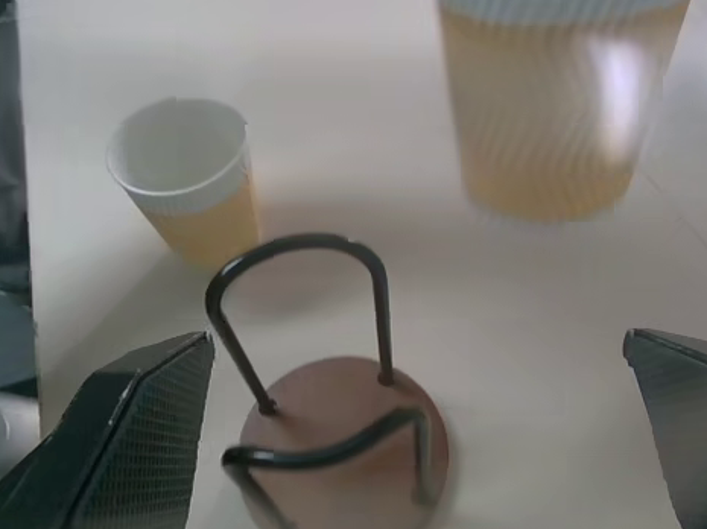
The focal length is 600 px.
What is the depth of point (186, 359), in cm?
9.1
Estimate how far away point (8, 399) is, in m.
0.487
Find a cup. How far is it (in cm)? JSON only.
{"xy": [180, 151], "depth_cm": 33.5}
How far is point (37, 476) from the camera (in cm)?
6.2
